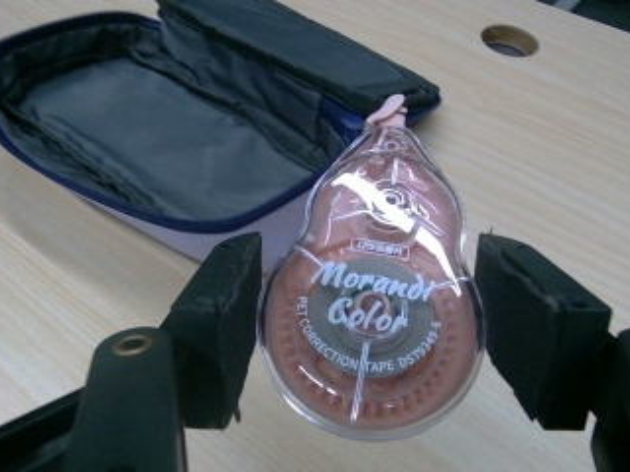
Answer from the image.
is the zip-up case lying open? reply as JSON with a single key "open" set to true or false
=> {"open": true}
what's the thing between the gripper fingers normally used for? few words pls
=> covering up writing mistakes
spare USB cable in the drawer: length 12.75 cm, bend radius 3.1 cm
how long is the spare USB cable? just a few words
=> 12.75 cm
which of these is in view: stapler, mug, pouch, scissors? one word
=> Pouch
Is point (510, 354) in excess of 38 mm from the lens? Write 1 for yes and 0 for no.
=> 1
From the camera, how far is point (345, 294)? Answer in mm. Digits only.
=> 78
